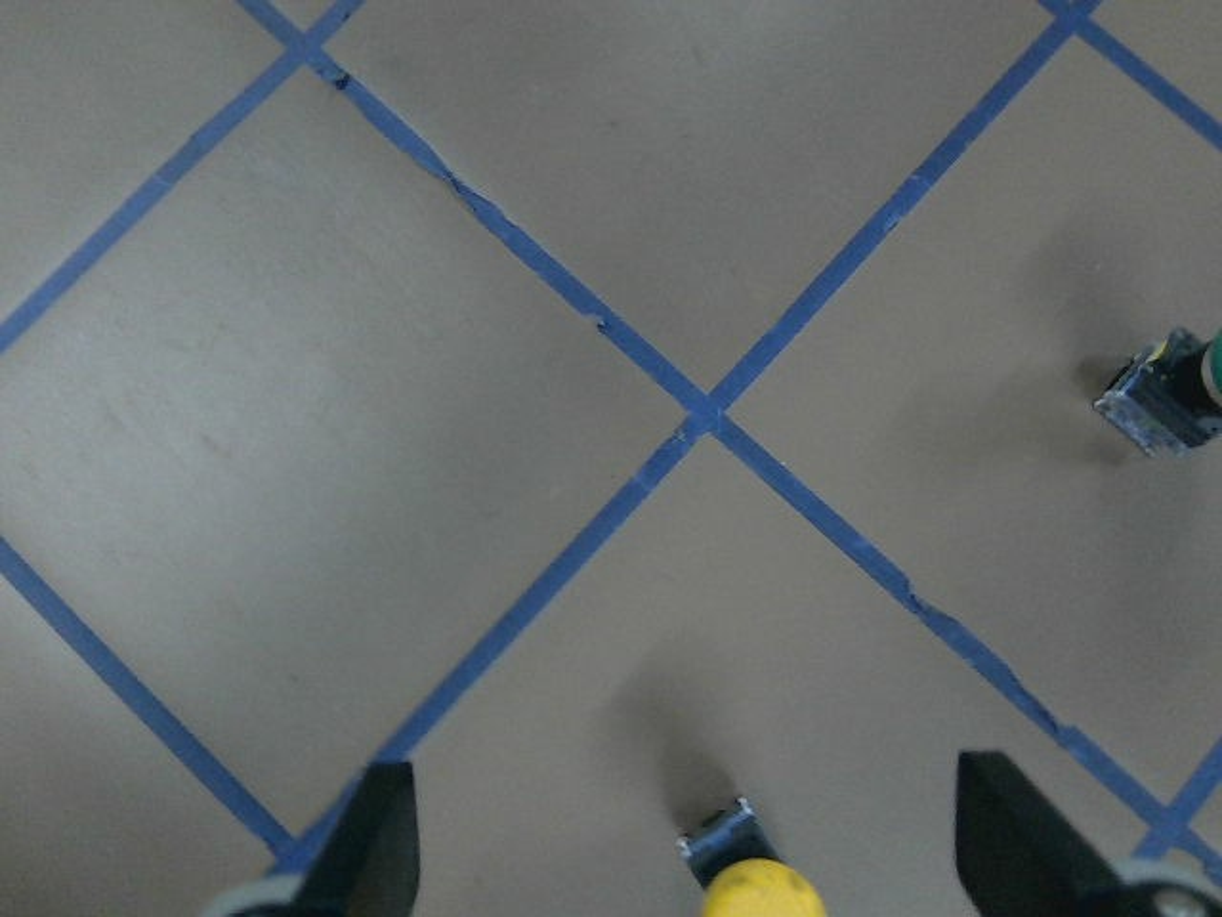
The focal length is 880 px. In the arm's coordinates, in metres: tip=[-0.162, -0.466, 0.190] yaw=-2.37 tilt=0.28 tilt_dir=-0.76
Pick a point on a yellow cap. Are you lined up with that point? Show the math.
Yellow cap: at (753, 887)
Spot straight below the gripper: (654, 696)
Offset right in the image ≈ 0.033 m
Offset up in the image ≈ -0.062 m
Image right, in the arm's axes = (cos(yaw), sin(yaw)) = (cos(-2.37), sin(-2.37)) = (-0.717, -0.697)
Image up, in the arm's axes = (-sin(yaw), cos(yaw)) = (0.697, -0.717)
Move = offset right × image right + offset up × image up = 0.033 × (-0.717, -0.697) + (-0.062) × (0.697, -0.717) = (-0.067, 0.021) m
Goal = tip + move = (-0.162, -0.466) + (-0.067, 0.021) = (-0.229, -0.445) m
Length of the move = √((-0.067)² + 0.021²) = 0.070 m
Lined up (within 0.02 m)? 0.070 ≥ 0.02, so no
